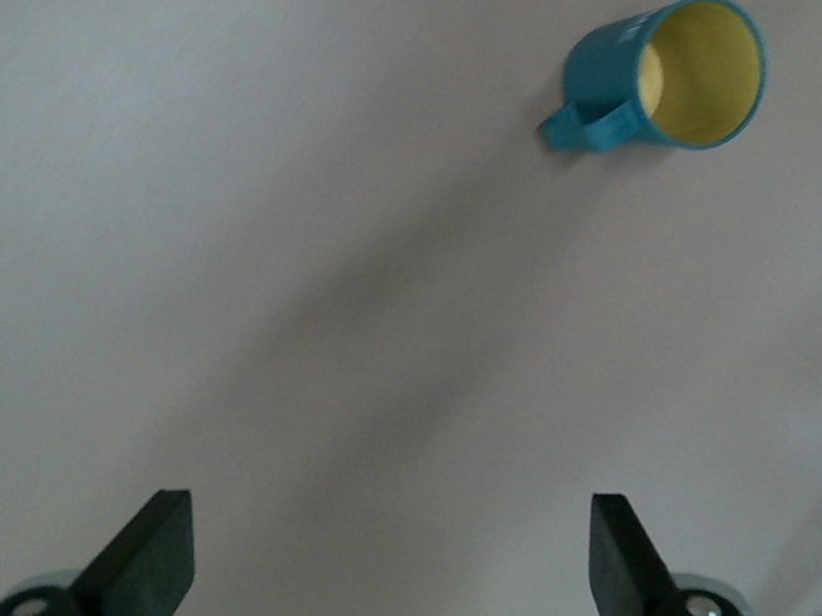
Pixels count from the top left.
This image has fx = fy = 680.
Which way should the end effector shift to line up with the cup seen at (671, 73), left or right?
Right!
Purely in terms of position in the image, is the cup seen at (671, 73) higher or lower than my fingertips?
The cup seen at (671, 73) is higher in the image.
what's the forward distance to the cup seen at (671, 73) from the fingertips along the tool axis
That'd be 28.2 centimeters.
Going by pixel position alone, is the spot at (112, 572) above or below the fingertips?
The spot at (112, 572) appears below the fingertips in the photo.
